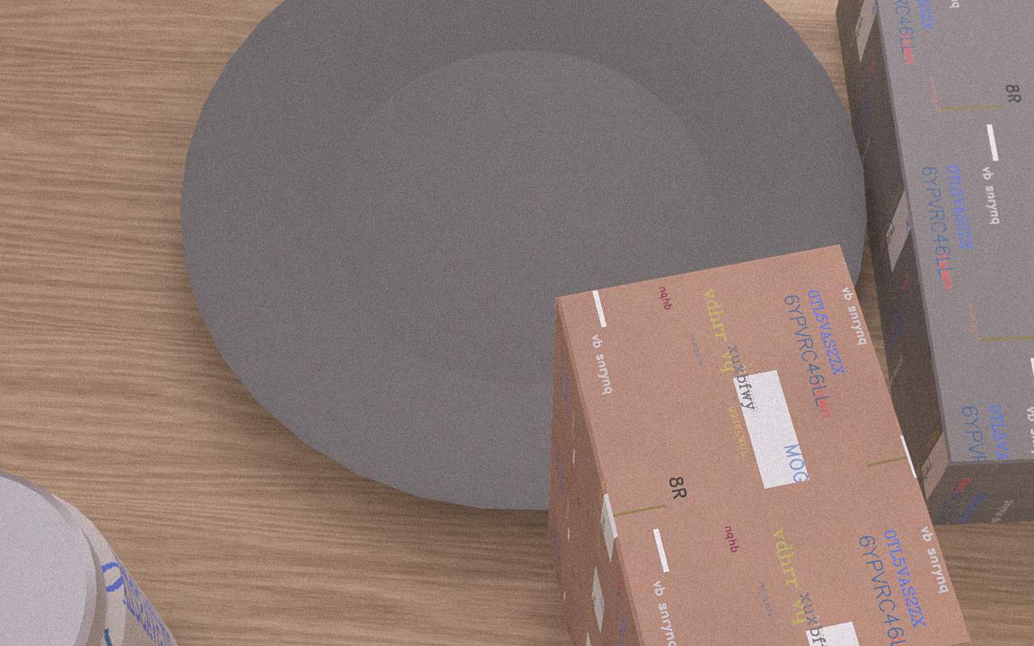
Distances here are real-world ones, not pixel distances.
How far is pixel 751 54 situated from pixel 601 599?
0.830ft

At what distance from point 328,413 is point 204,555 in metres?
0.058

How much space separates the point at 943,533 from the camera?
20.48 inches

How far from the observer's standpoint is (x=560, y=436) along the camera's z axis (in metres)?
0.419

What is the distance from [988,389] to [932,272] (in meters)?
0.040

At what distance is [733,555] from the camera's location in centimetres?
34.3

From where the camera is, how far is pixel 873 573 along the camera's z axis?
0.341 m

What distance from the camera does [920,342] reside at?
50.0cm

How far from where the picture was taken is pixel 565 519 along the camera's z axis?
0.448 m

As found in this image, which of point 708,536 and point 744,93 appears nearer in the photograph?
point 708,536

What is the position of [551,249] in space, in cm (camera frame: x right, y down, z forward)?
(1.1, -2.5, 56.0)

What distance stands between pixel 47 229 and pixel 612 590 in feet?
0.939

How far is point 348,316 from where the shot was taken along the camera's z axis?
0.547 metres

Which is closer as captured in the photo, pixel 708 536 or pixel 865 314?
pixel 708 536

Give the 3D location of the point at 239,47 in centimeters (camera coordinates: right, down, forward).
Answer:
(-9.6, -9.5, 57.9)

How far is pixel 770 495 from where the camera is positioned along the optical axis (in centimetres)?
34.9

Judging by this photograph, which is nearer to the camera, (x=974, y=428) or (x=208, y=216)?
(x=974, y=428)
